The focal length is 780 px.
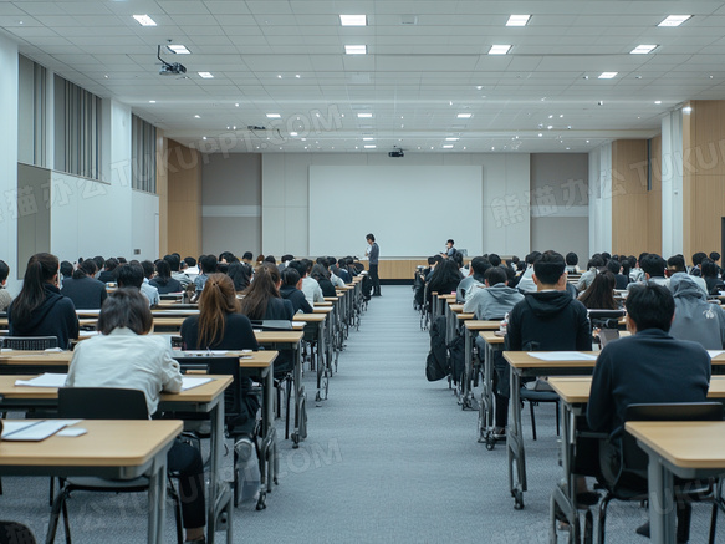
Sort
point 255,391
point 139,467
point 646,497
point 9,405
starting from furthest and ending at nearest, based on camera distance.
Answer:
point 255,391 > point 9,405 > point 646,497 > point 139,467

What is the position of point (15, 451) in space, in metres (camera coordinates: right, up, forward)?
(-0.96, -0.49, 2.21)

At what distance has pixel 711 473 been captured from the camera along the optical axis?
2.07 m

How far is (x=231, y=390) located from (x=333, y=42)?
849 cm

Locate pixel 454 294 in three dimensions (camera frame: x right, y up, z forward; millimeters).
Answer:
(1111, -270, 9386)

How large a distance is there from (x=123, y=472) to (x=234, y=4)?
8380mm

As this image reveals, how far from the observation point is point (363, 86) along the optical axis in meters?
14.5

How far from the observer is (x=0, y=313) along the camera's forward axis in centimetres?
652

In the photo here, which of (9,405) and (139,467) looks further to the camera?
(9,405)

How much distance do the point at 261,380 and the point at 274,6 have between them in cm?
664

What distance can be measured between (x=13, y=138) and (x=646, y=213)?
16.2 meters

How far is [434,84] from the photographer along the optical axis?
1420 cm

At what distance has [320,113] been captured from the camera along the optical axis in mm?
17507

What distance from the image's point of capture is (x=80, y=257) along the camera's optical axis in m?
14.7

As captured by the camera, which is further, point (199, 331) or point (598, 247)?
point (598, 247)

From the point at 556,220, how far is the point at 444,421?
20230 mm

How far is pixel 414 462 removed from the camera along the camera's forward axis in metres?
4.79

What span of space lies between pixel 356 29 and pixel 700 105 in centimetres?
866

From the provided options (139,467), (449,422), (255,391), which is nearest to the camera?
(139,467)

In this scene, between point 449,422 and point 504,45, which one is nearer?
point 449,422

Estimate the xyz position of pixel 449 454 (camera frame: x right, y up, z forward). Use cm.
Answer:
(56, -117, 497)

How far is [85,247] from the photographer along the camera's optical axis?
15.1 m

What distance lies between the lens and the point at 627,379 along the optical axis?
8.92 feet
